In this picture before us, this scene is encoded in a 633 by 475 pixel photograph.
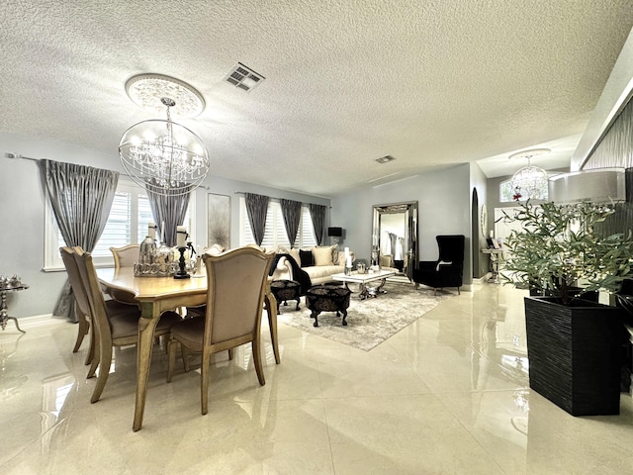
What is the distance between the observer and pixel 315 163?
15.8 feet

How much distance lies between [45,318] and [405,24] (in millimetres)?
5198

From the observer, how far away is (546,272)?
5.48 ft

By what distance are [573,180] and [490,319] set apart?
2309mm

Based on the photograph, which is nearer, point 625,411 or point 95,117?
point 625,411

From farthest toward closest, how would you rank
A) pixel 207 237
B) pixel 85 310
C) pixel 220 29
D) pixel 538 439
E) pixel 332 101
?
pixel 207 237
pixel 332 101
pixel 85 310
pixel 220 29
pixel 538 439

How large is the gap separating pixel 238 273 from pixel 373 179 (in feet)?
17.5

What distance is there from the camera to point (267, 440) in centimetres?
137

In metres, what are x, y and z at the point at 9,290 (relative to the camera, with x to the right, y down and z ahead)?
(-3.51, 0.61, 2.82)

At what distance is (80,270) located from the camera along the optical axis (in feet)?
5.93

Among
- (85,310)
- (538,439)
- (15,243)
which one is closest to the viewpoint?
(538,439)

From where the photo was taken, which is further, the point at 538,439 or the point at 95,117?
the point at 95,117

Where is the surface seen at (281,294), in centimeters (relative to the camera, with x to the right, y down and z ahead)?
(-55, 89, 386)

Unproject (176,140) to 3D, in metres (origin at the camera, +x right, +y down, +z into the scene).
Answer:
(-1.56, -1.09, 2.76)

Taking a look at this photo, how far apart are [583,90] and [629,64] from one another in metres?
0.89

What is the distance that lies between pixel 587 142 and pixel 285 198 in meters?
5.67

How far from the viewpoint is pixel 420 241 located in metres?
6.38

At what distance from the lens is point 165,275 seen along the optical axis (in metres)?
2.32

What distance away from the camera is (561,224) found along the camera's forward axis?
1658 mm

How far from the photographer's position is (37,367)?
2.17 meters

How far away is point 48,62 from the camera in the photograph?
1.96 meters

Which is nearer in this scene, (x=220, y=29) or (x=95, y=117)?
(x=220, y=29)

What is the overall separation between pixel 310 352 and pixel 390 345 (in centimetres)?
87
